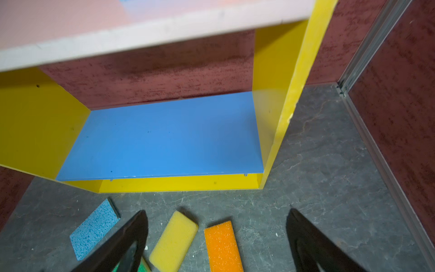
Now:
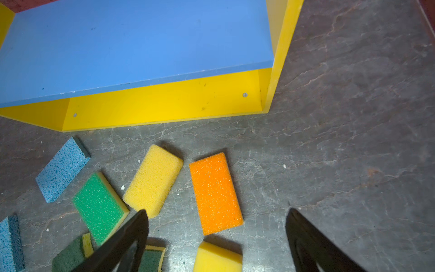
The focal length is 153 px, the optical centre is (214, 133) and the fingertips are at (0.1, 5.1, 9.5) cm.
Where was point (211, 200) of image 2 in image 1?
[221, 262]
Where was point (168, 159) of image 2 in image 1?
[187, 224]
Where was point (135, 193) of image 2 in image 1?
[159, 254]
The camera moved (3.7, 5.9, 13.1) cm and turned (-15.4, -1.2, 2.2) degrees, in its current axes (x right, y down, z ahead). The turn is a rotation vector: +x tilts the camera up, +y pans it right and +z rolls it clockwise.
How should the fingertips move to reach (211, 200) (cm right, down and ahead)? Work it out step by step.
In image 1: (221, 262)
Lens distortion: small
Corrected for the turn = (221, 262) rotated by (15.4, 1.2, -2.2) degrees = (226, 203)
Disparity in x = 226 - 211 = 15 px
Pixels from centre = 226 - 214 = 12 px
Depth = (focal length * move right - pixels from centre * move ahead) / disparity = (153 * 3.7 - 12 * 13.1) / 15 = (566.1 - 157.2) / 15 = 408.9 / 15 = 27.3 cm
Right of the camera: about -0.6 cm
Down from the camera: about 11.1 cm
From the fingertips = (right, down, depth) - fingertips = (-0.6, 11.1, 27.3) - (0.1, 5.1, 9.5) = (-0.7, 6.0, 17.8) cm
Is that point where the fingertips would close? no
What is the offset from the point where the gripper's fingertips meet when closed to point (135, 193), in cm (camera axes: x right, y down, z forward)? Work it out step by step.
In image 1: (159, 254)
Lens distortion: small
Corrected for the turn = (159, 254) rotated by (15.4, 1.2, -2.2) degrees = (174, 199)
Disparity in x = 174 - 135 = 39 px
Pixels from centre = 174 - 214 = -40 px
Depth = (focal length * move right - pixels from centre * move ahead) / disparity = (153 * 3.7 - (-40) * 13.1) / 39 = (566.1 - (-524)) / 39 = 1090.1 / 39 = 28.0 cm
Right of the camera: about -14.6 cm
Down from the camera: about 10.2 cm
From the fingertips = (right, down, depth) - fingertips = (-14.6, 10.2, 28.0) - (0.1, 5.1, 9.5) = (-14.7, 5.1, 18.5) cm
Is that point where the fingertips would close? no
